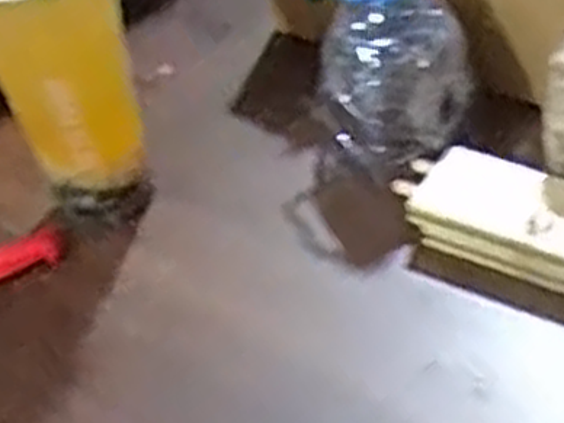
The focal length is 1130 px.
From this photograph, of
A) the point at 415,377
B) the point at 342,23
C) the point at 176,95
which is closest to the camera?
the point at 415,377

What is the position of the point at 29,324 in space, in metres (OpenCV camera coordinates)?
(-0.138, 0.063, 0.653)

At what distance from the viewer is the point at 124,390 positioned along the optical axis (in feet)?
2.019

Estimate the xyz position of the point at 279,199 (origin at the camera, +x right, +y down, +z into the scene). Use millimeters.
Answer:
(-1, -7, 696)

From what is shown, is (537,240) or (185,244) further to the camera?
(185,244)

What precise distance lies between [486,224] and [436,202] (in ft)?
0.108

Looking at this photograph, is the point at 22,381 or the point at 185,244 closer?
the point at 22,381

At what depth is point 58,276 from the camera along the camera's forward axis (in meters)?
0.678

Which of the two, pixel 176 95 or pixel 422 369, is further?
pixel 176 95

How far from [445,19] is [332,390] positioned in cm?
22.4

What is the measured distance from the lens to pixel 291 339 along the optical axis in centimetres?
62.7

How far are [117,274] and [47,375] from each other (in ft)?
0.243

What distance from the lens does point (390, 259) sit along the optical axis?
646 mm

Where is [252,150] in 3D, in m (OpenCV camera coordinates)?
(-0.018, -0.039, 0.725)

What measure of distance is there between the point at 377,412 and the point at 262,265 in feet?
0.414

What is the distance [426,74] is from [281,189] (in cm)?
11.9

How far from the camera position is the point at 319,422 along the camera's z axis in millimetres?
583

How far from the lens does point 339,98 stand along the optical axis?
26.64 inches

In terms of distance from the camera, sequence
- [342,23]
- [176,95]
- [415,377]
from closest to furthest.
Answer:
[415,377] < [342,23] < [176,95]

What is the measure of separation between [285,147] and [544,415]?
24.9 centimetres

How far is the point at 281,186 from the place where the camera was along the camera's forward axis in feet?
2.297

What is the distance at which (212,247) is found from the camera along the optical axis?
2.223 ft

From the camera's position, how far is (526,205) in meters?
0.620
